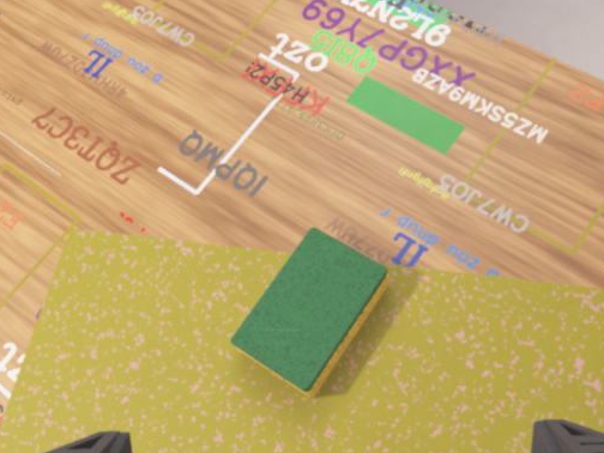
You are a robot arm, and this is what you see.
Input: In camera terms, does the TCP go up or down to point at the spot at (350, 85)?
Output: To point right at the spot at (350, 85), the image-frame shift for the gripper is up.
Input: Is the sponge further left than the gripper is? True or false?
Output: True.
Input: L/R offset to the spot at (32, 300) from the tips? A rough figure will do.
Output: Seen from the wrist camera, the spot at (32, 300) is offset from the fingertips by 0.22 m to the left.
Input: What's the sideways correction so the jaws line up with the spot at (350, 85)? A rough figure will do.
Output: The left/right gap between the gripper fingers and the spot at (350, 85) measures 0.02 m to the right.
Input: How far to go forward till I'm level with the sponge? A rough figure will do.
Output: Counting only the direction the gripper points, the sponge is ahead of the jaw tips by 0.29 m.
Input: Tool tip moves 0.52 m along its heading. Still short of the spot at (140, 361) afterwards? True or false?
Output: False.
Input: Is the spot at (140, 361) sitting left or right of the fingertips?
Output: To grasp the spot at (140, 361), the jaws have to slide left.
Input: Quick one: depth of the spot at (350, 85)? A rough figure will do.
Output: The distance between the camera and the spot at (350, 85) comes out to 0.52 m.
